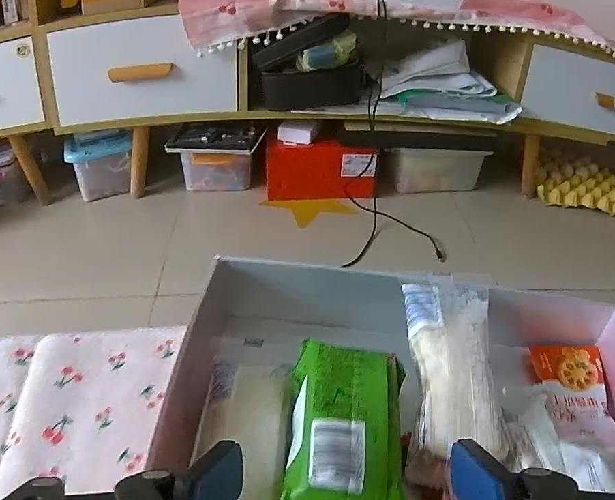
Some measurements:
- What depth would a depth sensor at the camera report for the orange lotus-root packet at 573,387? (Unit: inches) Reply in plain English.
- 10 in or so.
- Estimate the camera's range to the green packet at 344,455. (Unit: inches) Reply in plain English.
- I'd say 7 in.
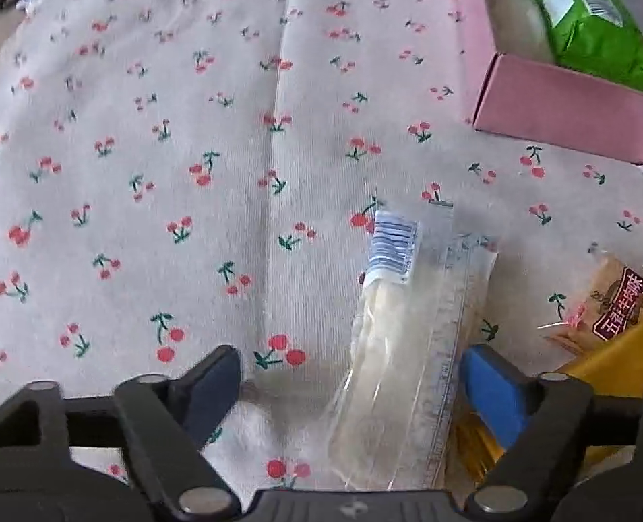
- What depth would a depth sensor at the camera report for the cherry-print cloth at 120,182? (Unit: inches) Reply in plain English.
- 8 in or so.
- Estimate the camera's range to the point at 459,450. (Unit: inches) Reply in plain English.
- I'd say 6 in.
